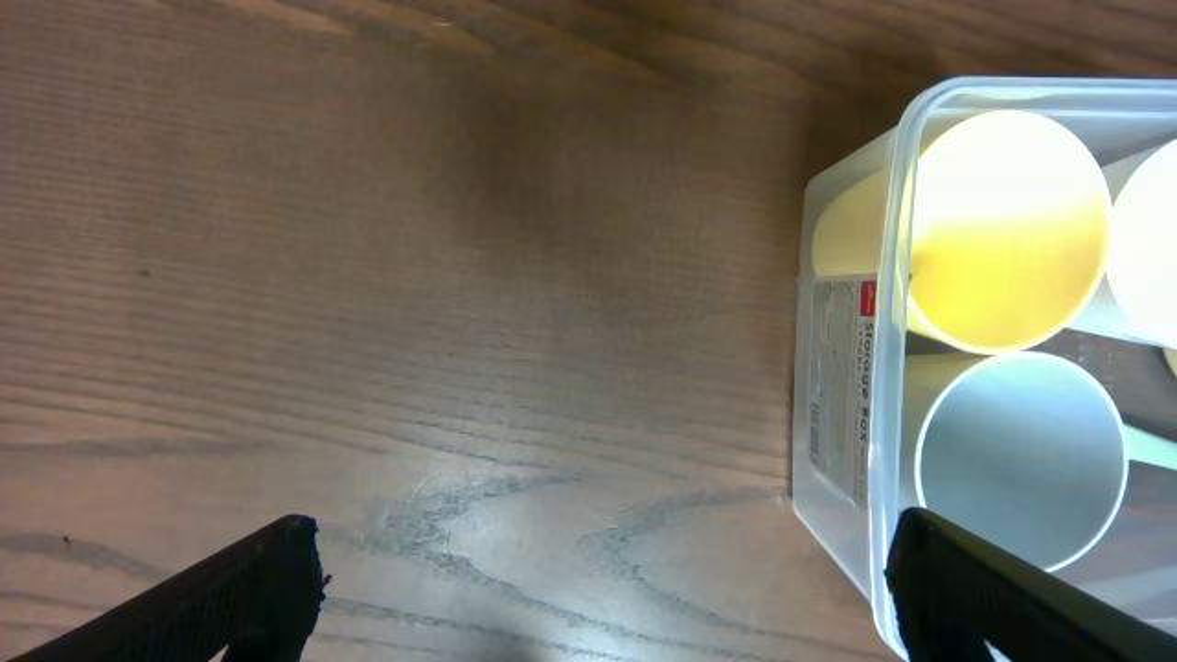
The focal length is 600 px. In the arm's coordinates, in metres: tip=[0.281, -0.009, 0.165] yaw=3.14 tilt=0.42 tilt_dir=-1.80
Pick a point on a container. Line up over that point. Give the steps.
Container: at (1117, 113)
Where the gripper would land: (552, 388)
Gap right in the picture ≈ 0.178 m
Gap up in the picture ≈ 0.101 m
Picture right, in the arm's axes = (cos(yaw), sin(yaw)) = (cos(3.14), sin(3.14)) = (-1.000, 0.002)
Picture up, in the arm's axes = (-sin(yaw), cos(yaw)) = (-0.002, -1.000)
Move = gap right × picture right + gap up × picture up = 0.178 × (-1.000, 0.002) + 0.101 × (-0.002, -1.000) = (-0.178, -0.101) m
New position = tip + move = (0.281, -0.009) + (-0.178, -0.101) = (0.103, -0.110) m
Distance to move = √((-0.178)² + (-0.101)²) = 0.205 m
Already lined up (within 0.02 m)? 0.205 ≥ 0.02, so no
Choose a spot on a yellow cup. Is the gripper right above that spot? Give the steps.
Yellow cup: at (1012, 208)
Where the gripper would land: (552, 388)
Gap right in the picture ≈ 0.166 m
Gap up in the picture ≈ 0.074 m
Picture right, in the arm's axes = (cos(yaw), sin(yaw)) = (cos(3.14), sin(3.14)) = (-1.000, 0.002)
Picture up, in the arm's axes = (-sin(yaw), cos(yaw)) = (-0.002, -1.000)
Move = gap right × picture right + gap up × picture up = 0.166 × (-1.000, 0.002) + 0.074 × (-0.002, -1.000) = (-0.166, -0.074) m
New position = tip + move = (0.281, -0.009) + (-0.166, -0.074) = (0.115, -0.083) m
Distance to move = √((-0.166)² + (-0.074)²) = 0.182 m
Lined up (within 0.02 m)? 0.182 ≥ 0.02, so no
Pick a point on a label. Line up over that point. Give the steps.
Label: at (839, 322)
Where the gripper would land: (552, 388)
Gap right in the picture ≈ 0.107 m
Gap up in the picture ≈ 0.032 m
Picture right, in the arm's axes = (cos(yaw), sin(yaw)) = (cos(3.14), sin(3.14)) = (-1.000, 0.002)
Picture up, in the arm's axes = (-sin(yaw), cos(yaw)) = (-0.002, -1.000)
Move = gap right × picture right + gap up × picture up = 0.107 × (-1.000, 0.002) + 0.032 × (-0.002, -1.000) = (-0.107, -0.032) m
New position = tip + move = (0.281, -0.009) + (-0.107, -0.032) = (0.174, -0.041) m
Distance to move = √((-0.107)² + (-0.032)²) = 0.112 m
Already lined up (within 0.02 m)? 0.112 ≥ 0.02, so no
